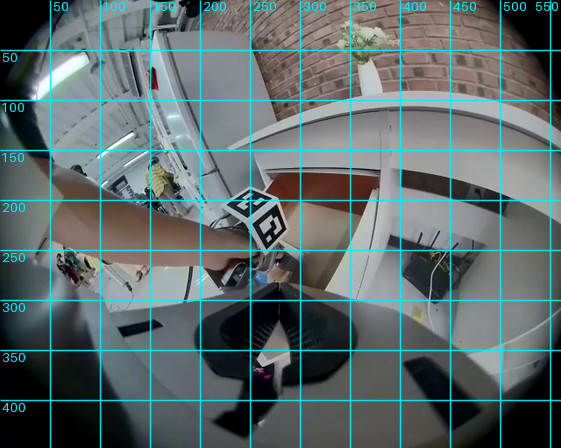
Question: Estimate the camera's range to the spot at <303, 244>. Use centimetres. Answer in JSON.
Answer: {"result_cm": 34.4}

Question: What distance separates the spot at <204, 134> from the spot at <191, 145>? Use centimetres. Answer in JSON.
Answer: {"result_cm": 8.7}

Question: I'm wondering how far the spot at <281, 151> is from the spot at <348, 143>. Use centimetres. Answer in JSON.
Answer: {"result_cm": 14.8}

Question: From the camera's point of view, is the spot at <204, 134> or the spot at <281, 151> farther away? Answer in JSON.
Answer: {"result": "spot at <204, 134>"}

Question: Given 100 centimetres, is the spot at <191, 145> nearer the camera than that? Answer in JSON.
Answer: {"result": true}

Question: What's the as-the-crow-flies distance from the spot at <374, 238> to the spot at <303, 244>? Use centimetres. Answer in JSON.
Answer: {"result_cm": 17.1}

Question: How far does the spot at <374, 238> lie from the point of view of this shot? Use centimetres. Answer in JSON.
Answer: {"result_cm": 23.1}

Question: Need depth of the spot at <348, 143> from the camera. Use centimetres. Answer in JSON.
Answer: {"result_cm": 16.4}

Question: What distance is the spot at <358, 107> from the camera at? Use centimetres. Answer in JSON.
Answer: {"result_cm": 8.7}

